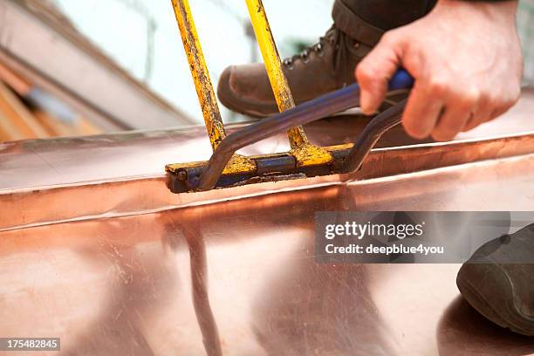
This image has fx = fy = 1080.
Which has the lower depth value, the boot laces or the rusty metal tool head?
the rusty metal tool head
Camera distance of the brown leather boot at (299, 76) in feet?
5.4 feet
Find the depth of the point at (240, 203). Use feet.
4.4 feet
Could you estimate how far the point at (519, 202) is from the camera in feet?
4.5 feet
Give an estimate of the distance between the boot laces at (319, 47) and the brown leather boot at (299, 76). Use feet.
0.2 feet
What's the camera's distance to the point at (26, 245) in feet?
4.0 feet
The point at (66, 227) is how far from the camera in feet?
4.2 feet
